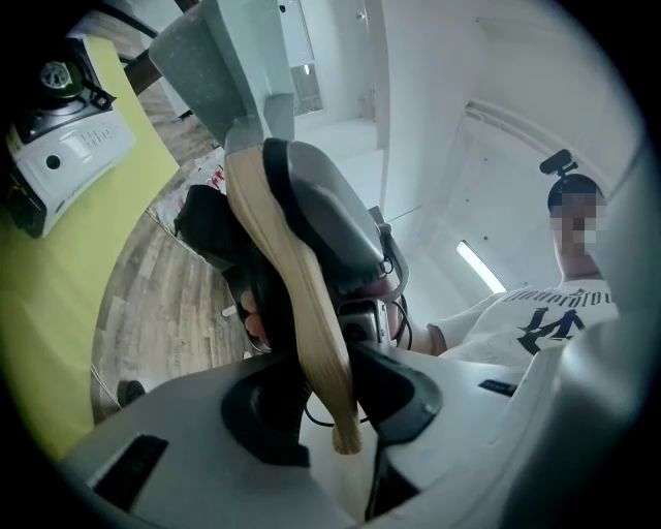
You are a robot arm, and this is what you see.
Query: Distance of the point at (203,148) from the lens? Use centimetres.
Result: About 203.6 cm
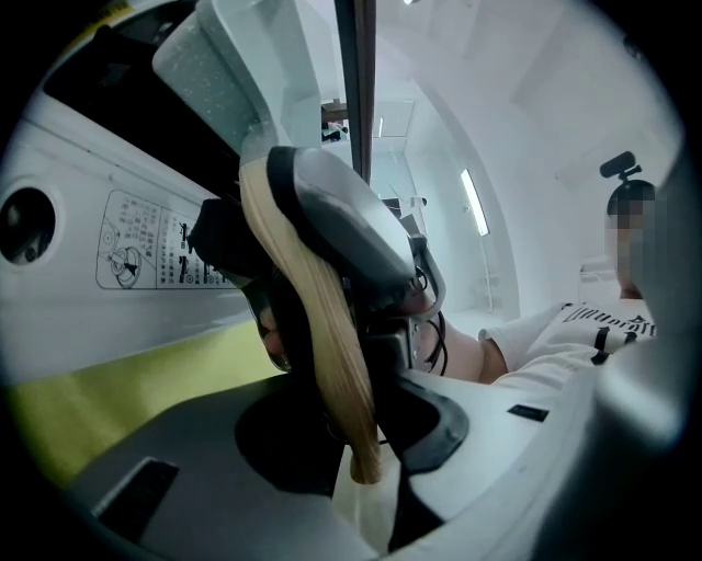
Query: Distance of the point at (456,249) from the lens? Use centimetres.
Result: About 310.1 cm
